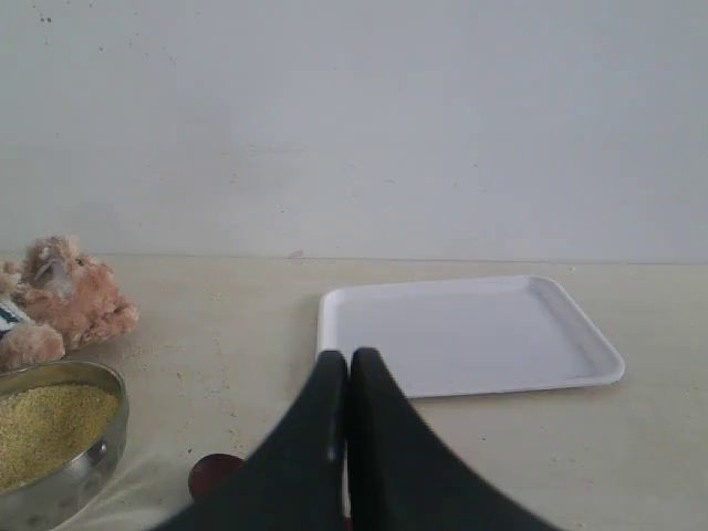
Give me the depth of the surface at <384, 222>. 27.3 inches, roughly.
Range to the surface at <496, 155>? I'd estimate 24.9 inches.
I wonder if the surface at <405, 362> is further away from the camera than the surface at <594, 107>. No
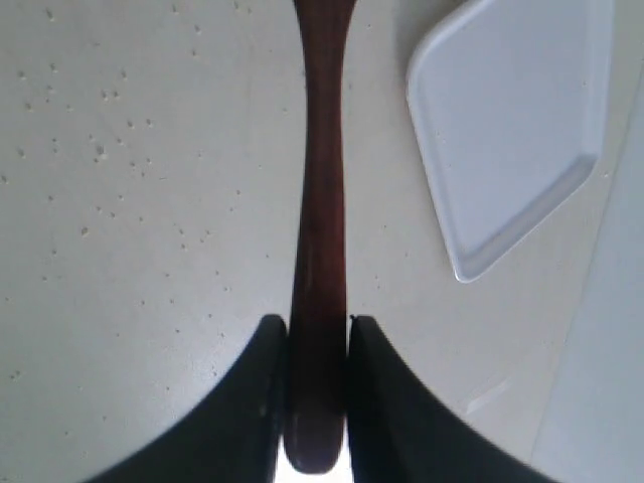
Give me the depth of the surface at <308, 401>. 4.1 inches, roughly.
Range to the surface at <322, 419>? I'd estimate 4.1 inches.
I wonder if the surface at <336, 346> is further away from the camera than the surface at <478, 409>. No
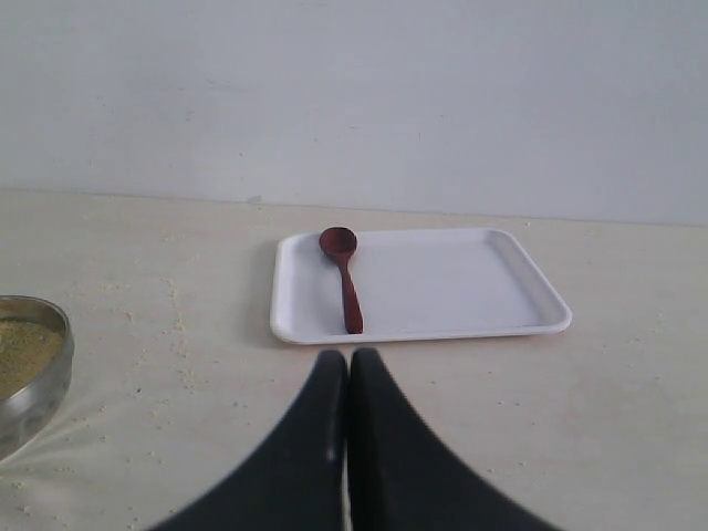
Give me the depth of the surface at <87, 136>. 27.8 inches, roughly.
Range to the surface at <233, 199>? I'd estimate 28.5 inches.
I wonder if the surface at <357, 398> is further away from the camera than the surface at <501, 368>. No
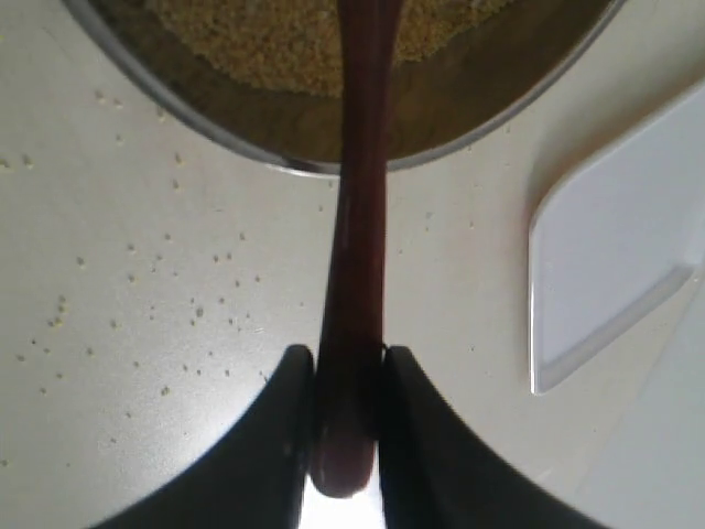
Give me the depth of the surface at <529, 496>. 2.6 inches, roughly.
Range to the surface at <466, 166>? I'd estimate 9.7 inches.
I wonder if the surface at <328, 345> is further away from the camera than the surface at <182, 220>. No
